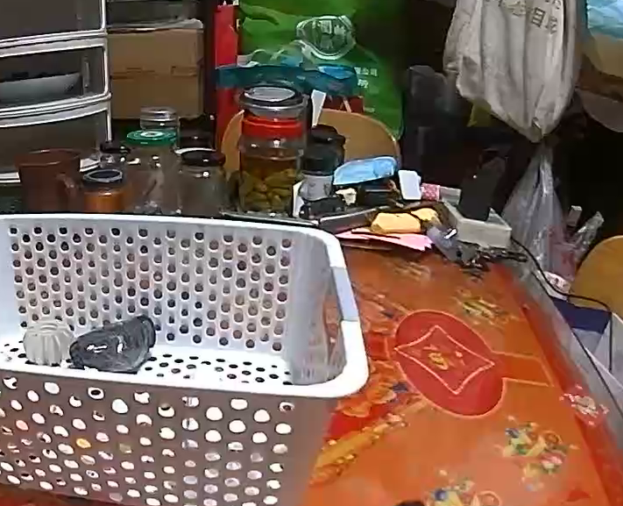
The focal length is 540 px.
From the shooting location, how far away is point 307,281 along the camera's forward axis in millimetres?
425

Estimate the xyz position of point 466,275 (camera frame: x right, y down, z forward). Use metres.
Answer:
(0.209, 0.024, 0.702)

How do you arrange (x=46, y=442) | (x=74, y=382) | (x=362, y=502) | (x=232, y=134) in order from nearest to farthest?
(x=74, y=382) → (x=46, y=442) → (x=362, y=502) → (x=232, y=134)

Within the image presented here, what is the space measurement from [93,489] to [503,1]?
926mm

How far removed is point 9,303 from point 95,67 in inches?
17.51

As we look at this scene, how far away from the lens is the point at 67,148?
70.7 centimetres

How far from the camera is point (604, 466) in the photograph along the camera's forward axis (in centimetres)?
39.9

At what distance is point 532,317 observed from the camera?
2.062 ft

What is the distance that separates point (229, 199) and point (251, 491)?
517 millimetres

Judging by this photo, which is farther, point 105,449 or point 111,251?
point 111,251

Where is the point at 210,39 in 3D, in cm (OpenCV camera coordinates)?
(-19.6, -47.9, 112.6)

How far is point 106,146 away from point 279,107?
0.824 feet

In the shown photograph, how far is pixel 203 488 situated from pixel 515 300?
0.51 m

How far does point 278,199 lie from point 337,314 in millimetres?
444

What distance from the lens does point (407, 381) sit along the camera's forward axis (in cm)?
46.9

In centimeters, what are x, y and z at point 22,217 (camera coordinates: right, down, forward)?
(-23.7, -3.6, 40.3)

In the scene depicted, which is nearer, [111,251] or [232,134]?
[111,251]

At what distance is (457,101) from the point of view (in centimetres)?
124.7

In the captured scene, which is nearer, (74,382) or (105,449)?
(74,382)

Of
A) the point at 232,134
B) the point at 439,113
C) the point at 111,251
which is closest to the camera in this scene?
the point at 111,251

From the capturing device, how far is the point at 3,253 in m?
0.41

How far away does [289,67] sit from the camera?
115.4 cm

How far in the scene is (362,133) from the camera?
1.15 metres
